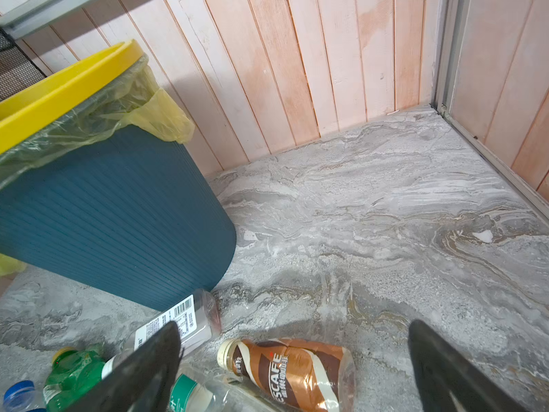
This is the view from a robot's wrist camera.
Q: Working left-to-right across the frame, which of the lime bottle seen at 74,376 and the white printed label seen at 179,313 gets handled last, the lime bottle seen at 74,376 or the white printed label seen at 179,313? Return JSON.
A: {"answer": "the white printed label"}
Q: With pixel rows counted downward from the top edge, which has the larger row number, the green lime label seen at 182,389 or the white printed label seen at 179,313? Return JSON.
A: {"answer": "the green lime label"}
Q: Splitting the picture with one vertical line so the lime bottle seen at 74,376 and the green lime label seen at 182,389 land on different sides, which side gets the lime bottle seen at 74,376: left or right? Return JSON.
A: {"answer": "left"}
Q: If a marble started at the white printed label seen at 179,313 and rolled straight toward the right edge of the photo, would it cross the photo's centre line? Return JSON.
A: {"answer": "yes"}
Q: Camera's-eye view: which sideways move, right or left, would risk hitting the green lime label seen at 182,389? Return JSON.
A: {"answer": "left"}
